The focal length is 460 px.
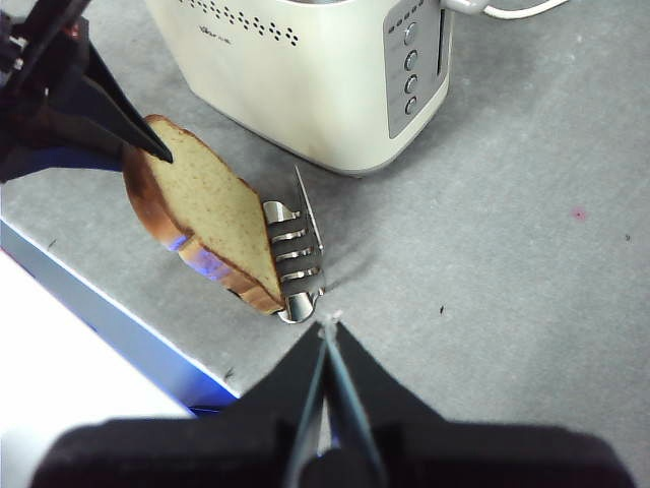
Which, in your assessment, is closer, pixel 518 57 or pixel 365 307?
pixel 365 307

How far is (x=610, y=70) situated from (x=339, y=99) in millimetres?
279

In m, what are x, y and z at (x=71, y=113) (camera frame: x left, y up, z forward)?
(0.129, 0.064, 0.227)

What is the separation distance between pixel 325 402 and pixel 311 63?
234 millimetres

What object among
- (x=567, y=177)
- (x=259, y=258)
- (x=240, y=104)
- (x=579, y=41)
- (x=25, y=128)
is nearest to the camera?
(x=25, y=128)

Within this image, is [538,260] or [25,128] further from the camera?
[538,260]

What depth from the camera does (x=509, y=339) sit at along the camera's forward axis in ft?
1.042

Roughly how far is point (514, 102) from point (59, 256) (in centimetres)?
43.2

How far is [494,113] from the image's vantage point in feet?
1.368

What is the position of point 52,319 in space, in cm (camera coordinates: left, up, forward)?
(23.0, -6.3, 37.8)

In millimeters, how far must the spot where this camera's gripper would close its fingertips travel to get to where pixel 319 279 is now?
228

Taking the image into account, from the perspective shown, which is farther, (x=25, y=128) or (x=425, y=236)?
(x=425, y=236)

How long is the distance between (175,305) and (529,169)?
0.311 meters

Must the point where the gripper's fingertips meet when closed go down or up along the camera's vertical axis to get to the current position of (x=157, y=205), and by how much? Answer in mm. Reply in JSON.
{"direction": "up", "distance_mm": 46}

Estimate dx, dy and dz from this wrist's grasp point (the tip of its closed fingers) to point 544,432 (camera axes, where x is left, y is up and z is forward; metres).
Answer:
(-0.027, 0.002, -0.076)

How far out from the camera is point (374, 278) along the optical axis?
0.356m

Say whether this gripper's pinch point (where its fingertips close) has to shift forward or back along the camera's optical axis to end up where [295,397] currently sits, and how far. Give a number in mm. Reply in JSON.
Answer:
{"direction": "back", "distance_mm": 48}

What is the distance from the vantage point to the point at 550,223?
35.6cm

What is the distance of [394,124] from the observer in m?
0.352

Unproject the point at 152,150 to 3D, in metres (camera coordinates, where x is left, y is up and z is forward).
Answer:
(0.104, 0.053, 0.264)

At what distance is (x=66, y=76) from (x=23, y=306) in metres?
0.258

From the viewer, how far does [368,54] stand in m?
0.285

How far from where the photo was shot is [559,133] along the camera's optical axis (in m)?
0.396

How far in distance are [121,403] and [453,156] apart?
0.330 meters

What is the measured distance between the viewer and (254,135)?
44.7cm

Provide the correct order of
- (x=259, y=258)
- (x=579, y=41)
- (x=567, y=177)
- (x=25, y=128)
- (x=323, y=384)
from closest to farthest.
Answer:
1. (x=323, y=384)
2. (x=25, y=128)
3. (x=259, y=258)
4. (x=567, y=177)
5. (x=579, y=41)

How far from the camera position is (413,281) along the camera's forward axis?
0.350 meters
